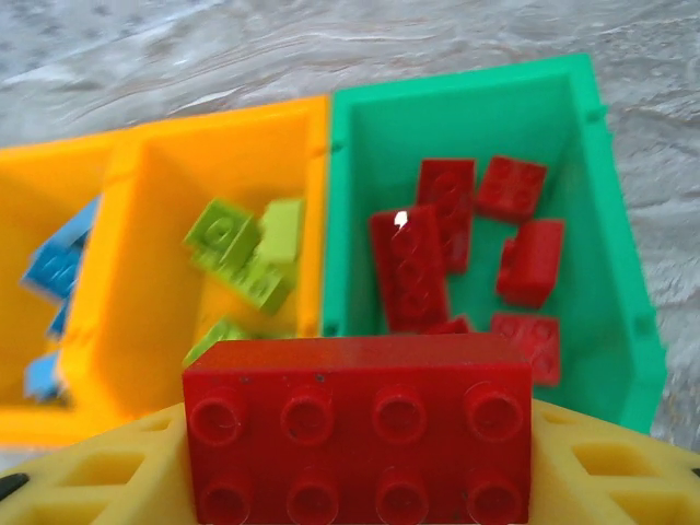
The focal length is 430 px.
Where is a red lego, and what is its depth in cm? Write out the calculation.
Position in the image: (395, 429)
Endpoints: (188, 429), (529, 429)
Size in pixels = 529 - 188 = 341 px
Real size ≈ 5.5 cm
Depth = focal length * real size / size in pixels = 430 * 5.5 / 341 = 6.9 cm
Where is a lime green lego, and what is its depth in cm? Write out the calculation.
Position in the image: (224, 235)
Endpoints: (206, 269), (238, 209)
Size in pixels = sqrt((238 - 206)^2 + (269 - 209)^2) = 68 px
Real size ≈ 4.1 cm
Depth = focal length * real size / size in pixels = 430 * 4.1 / 68 = 25.9 cm
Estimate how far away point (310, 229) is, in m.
0.194
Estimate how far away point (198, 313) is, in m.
0.278
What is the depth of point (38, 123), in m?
0.398
